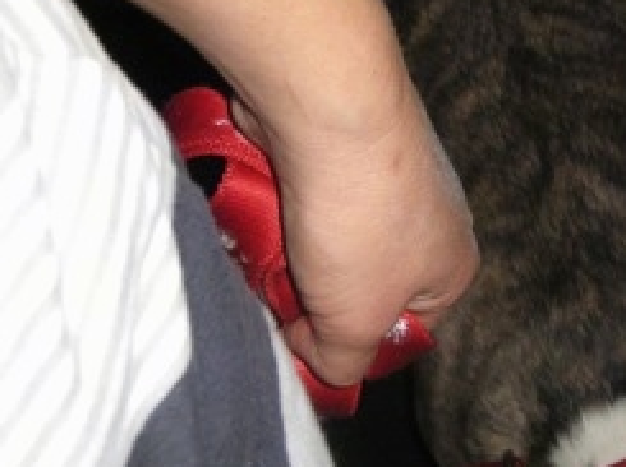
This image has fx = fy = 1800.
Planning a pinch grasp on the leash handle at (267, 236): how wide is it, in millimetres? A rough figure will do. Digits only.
23

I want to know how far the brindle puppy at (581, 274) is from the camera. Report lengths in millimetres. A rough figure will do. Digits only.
1018

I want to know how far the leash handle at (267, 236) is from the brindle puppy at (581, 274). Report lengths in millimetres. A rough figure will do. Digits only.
289

